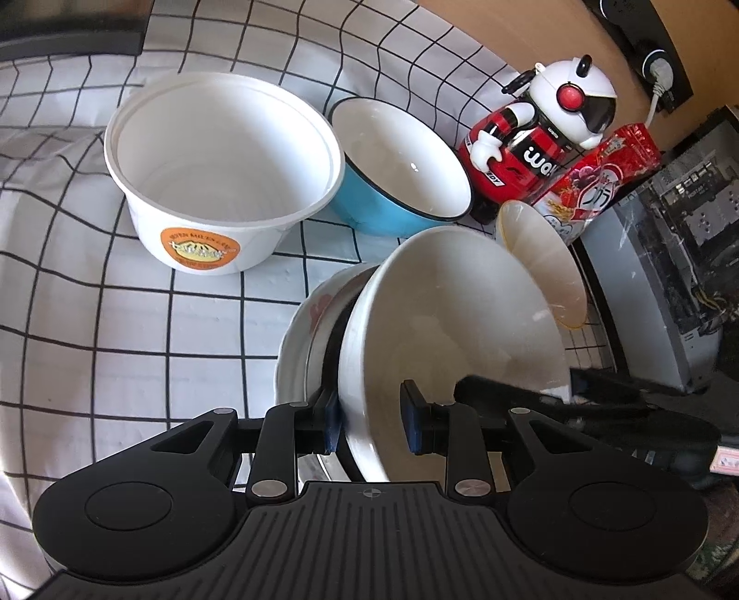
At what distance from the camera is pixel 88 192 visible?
0.16 meters

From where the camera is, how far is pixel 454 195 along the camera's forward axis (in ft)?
0.96

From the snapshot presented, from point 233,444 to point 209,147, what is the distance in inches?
9.14

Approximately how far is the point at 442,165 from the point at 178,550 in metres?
0.33

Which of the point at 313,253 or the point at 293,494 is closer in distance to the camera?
the point at 293,494

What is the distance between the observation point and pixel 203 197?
0.755 ft

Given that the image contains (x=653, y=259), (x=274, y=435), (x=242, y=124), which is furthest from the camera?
(x=653, y=259)

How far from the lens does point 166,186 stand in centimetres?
21.4

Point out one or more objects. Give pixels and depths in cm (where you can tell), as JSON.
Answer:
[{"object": "white plastic tub", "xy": [221, 171], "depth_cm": 24.8}, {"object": "computer case", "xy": [669, 259]}, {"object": "blue bowl", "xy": [396, 162], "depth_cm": 31.0}, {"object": "red cereal bag", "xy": [595, 176], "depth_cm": 32.4}, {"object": "yellow-rimmed bowl", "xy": [544, 259], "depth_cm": 37.7}, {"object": "large white bowl", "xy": [457, 323], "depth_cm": 18.9}]

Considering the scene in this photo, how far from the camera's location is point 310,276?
9.92 inches

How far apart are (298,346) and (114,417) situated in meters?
0.12

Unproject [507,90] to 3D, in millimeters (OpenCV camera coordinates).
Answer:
(144, -226, 290)

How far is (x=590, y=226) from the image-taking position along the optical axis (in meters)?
0.49

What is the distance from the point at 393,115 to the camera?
28.8 cm

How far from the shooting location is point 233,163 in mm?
249

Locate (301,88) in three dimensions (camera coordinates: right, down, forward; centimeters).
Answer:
(-6.1, -19.6, 26.3)

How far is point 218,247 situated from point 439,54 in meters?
0.33

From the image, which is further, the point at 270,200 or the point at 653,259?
the point at 653,259
